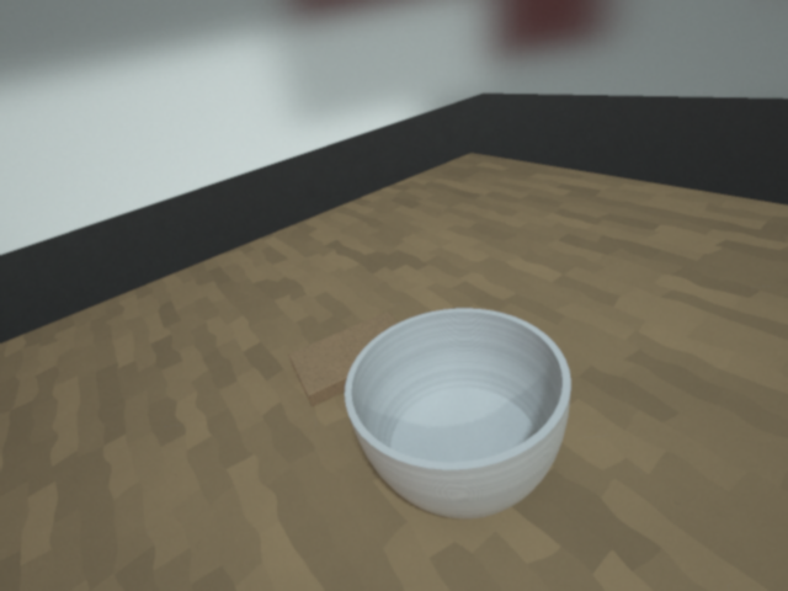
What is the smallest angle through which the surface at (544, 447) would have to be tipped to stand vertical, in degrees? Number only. 1
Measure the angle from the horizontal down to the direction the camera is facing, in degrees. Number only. 32
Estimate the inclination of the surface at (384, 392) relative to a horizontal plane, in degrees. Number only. 77
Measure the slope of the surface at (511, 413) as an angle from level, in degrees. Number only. 1
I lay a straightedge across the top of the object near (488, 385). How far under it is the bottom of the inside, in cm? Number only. 5.0
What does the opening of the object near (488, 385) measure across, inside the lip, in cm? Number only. 9.8
